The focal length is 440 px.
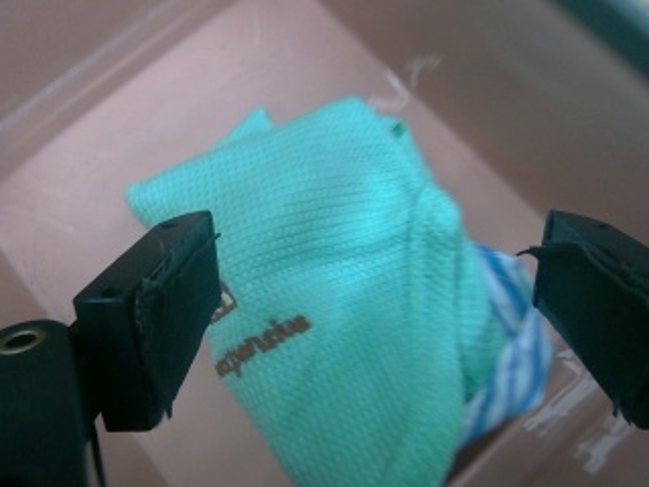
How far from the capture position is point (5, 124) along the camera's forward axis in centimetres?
20.1

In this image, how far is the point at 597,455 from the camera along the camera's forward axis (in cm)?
15.5

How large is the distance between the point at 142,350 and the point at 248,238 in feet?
0.24

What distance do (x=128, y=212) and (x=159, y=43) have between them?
0.262ft

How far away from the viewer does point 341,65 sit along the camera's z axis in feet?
0.65

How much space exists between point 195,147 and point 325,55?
0.07m

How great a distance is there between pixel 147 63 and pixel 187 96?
0.03 m

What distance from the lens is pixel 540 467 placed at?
0.16 meters

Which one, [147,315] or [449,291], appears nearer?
[147,315]

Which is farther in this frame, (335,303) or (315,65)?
(315,65)

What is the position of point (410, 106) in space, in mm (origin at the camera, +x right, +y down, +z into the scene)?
(38, -60, 190)

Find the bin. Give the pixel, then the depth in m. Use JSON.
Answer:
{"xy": [47, 132], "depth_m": 0.200}

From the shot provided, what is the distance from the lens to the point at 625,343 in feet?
0.23

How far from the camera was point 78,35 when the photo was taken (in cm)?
19.4

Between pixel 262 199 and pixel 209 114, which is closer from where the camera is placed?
pixel 262 199

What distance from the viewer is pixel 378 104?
0.630 feet

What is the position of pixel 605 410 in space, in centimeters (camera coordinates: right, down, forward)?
(10.4, 6.2, 15.7)

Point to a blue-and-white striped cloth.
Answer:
(514,331)

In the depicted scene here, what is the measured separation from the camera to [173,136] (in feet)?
0.64
